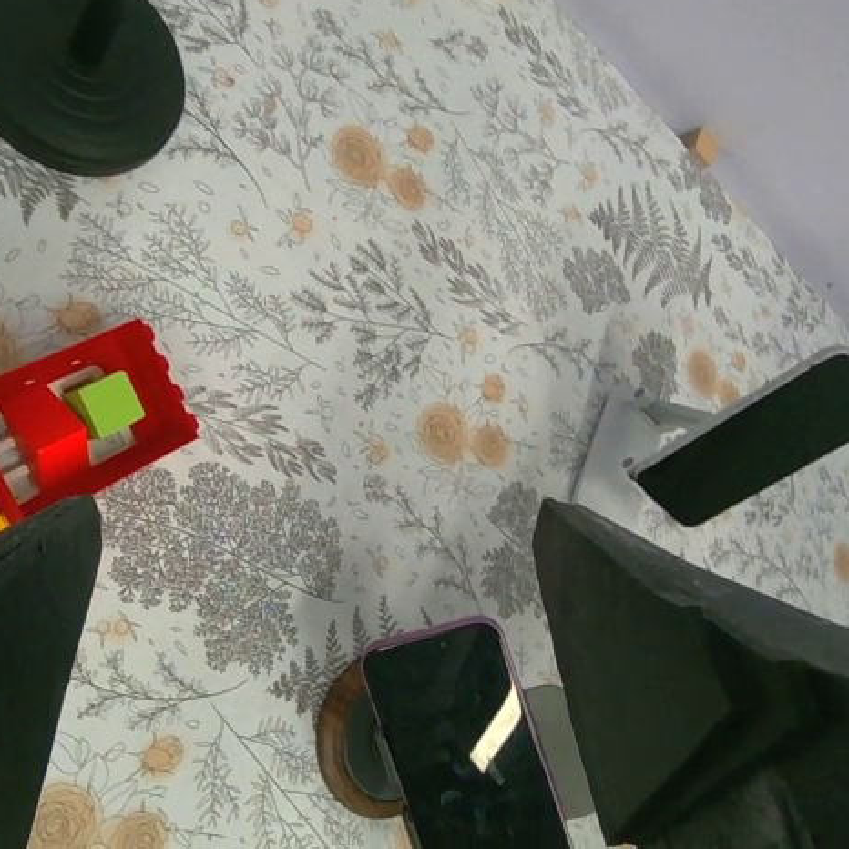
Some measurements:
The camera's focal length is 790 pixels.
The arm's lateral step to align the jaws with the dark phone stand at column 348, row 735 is 13 millimetres to the right.
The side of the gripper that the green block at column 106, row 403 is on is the left.
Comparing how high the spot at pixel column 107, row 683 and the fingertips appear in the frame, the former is lower.
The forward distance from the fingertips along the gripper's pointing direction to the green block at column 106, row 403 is 156 millimetres.
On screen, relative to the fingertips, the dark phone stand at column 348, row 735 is lower.
